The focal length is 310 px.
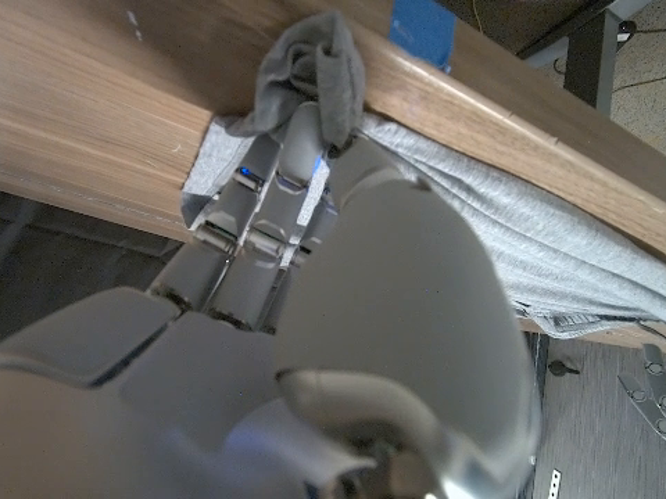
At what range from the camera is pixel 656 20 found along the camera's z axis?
2.571 feet

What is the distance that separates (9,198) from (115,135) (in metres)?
0.747

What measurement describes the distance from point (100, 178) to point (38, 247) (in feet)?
1.798

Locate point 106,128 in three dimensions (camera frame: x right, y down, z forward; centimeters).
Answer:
(-14.5, -7.2, 18.5)

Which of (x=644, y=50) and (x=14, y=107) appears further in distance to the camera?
(x=644, y=50)

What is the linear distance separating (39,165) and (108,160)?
157 mm

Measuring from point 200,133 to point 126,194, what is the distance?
24.9 cm

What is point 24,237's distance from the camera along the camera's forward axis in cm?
63.6

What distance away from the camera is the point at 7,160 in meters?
0.322

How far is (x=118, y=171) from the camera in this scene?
0.879ft

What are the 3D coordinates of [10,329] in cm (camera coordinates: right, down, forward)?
(-70.8, 16.1, 60.4)

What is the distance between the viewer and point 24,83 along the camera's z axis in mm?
155

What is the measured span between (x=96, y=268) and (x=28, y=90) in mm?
657

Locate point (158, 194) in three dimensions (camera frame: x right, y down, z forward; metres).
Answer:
(-0.186, -0.054, 0.311)

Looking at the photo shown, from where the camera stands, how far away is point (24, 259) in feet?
2.069

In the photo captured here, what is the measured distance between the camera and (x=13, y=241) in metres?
0.628

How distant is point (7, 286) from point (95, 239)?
195mm

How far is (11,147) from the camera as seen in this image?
272 millimetres

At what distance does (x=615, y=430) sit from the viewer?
1.531 m

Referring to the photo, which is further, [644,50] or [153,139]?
[644,50]
